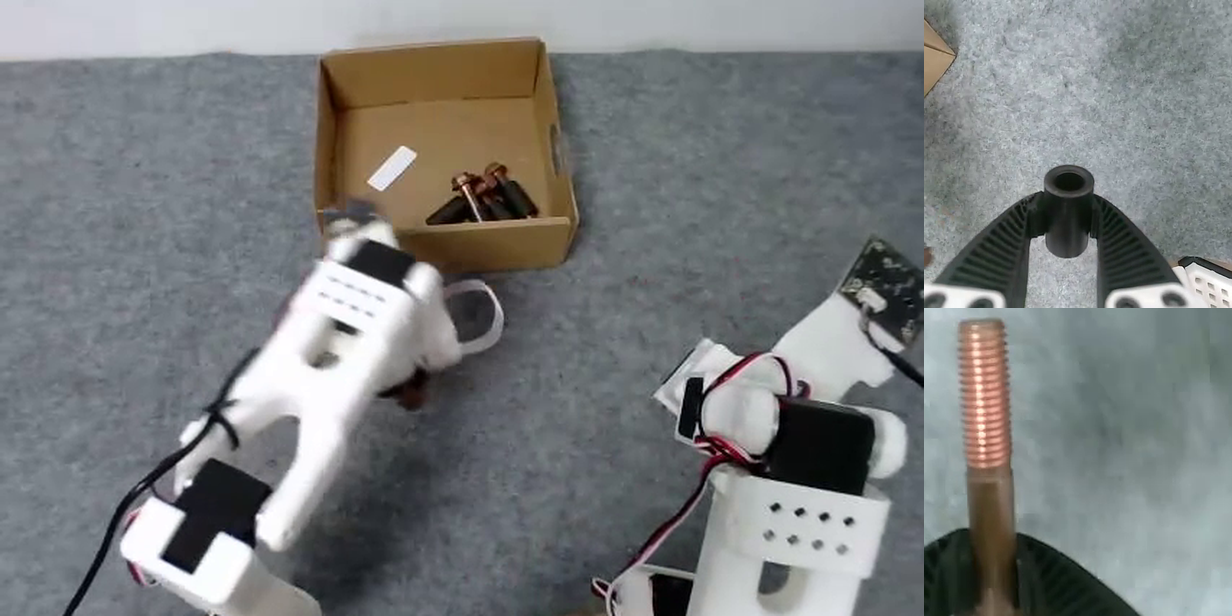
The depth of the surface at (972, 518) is 113 mm.
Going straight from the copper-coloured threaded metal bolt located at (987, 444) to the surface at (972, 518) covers 19 mm.
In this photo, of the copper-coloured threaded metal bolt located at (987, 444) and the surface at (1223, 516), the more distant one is the surface at (1223, 516).
